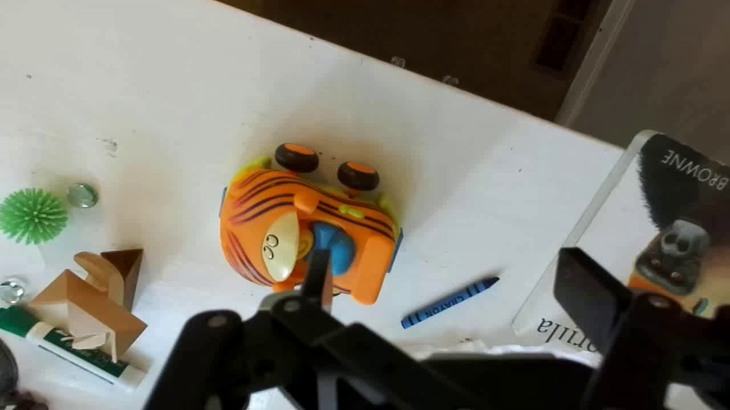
**i need the depth for the orange toy car @ (307,228)
Options: 38 centimetres | 26 centimetres | 55 centimetres**
26 centimetres

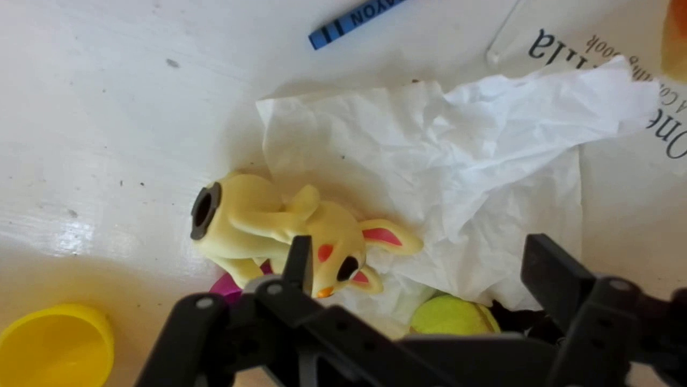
**i need the depth for the blue crayon @ (348,23)
Options: 11 centimetres | 32 centimetres | 6 centimetres | 18 centimetres**
18 centimetres

